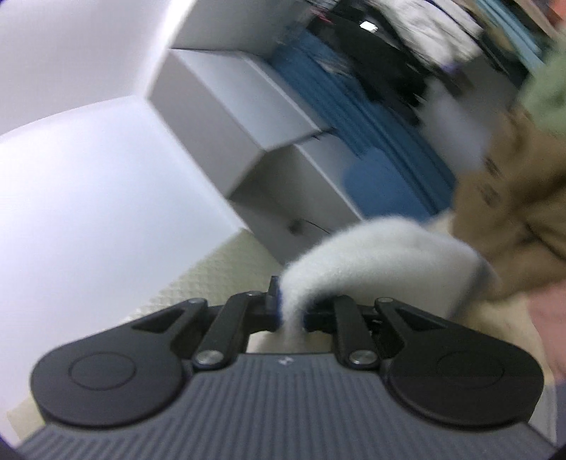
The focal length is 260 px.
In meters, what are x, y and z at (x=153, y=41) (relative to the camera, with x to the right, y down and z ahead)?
(-1.058, -1.450, 1.542)

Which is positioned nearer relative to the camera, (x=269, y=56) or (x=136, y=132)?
(x=136, y=132)

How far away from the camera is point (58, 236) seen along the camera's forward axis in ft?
3.495

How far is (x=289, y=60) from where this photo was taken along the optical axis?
2454mm

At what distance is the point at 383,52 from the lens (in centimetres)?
114.8

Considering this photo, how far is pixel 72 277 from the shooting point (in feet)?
3.380

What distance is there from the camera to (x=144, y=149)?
1745 millimetres

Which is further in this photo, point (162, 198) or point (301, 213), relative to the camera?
point (301, 213)

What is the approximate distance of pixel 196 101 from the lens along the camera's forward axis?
165.8cm

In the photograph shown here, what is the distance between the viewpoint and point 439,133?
216.6 cm

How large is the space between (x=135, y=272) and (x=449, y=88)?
2.651m

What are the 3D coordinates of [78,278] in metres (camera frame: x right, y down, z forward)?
(-1.097, 0.293, 1.051)

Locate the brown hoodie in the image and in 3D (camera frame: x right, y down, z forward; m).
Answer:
(513, 212), at (0.468, -0.021, 0.395)

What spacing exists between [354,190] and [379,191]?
184mm

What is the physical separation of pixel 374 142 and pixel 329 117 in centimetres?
52.3

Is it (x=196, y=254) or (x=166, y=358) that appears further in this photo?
(x=196, y=254)

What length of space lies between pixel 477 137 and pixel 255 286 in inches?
91.00

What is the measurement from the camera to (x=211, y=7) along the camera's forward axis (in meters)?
1.471
